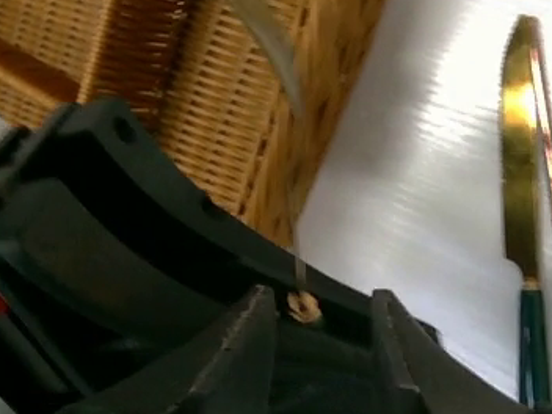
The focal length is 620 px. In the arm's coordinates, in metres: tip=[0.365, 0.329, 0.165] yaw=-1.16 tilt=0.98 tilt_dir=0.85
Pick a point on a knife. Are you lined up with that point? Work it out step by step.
Knife: at (521, 145)
Going straight down, the gripper lands at: (506, 262)
Gap right in the image ≈ 0.006 m
Gap up in the image ≈ 0.052 m
Image right, in the arm's axes = (cos(yaw), sin(yaw)) = (cos(-1.16), sin(-1.16)) = (0.399, -0.917)
Image up, in the arm's axes = (-sin(yaw), cos(yaw)) = (0.917, 0.399)
Move = gap right × image right + gap up × image up = 0.006 × (0.399, -0.917) + 0.052 × (0.917, 0.399) = (0.050, 0.015) m
New position = tip + move = (0.365, 0.329) + (0.050, 0.015) = (0.415, 0.344) m
Length of the move = √(0.050² + 0.015²) = 0.052 m
Lined up (within 0.02 m)? 0.052 ≥ 0.02, so no
